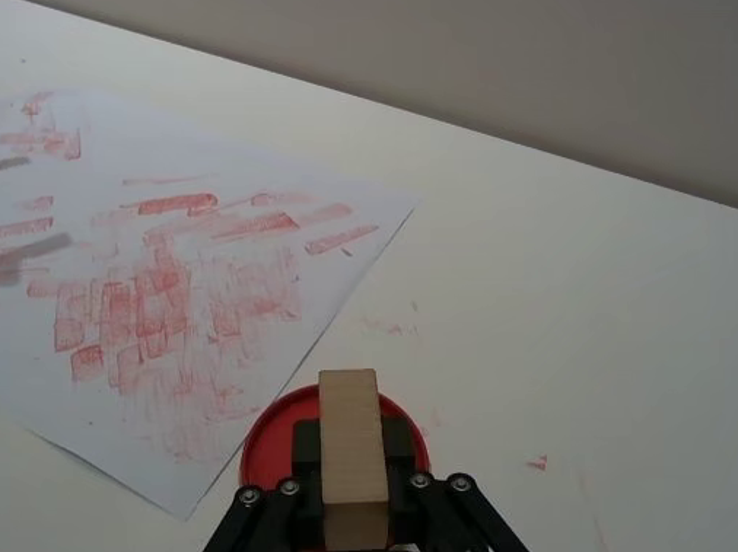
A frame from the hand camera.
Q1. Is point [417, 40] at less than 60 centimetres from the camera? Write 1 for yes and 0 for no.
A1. 1

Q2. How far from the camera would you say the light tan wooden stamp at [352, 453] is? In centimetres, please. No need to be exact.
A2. 15 centimetres.

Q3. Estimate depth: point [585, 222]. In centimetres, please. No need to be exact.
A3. 32 centimetres.

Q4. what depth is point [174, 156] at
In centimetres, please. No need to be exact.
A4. 34 centimetres.

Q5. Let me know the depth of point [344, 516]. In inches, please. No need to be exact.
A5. 6 inches.

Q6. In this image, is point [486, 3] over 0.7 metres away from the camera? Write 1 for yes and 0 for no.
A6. 0

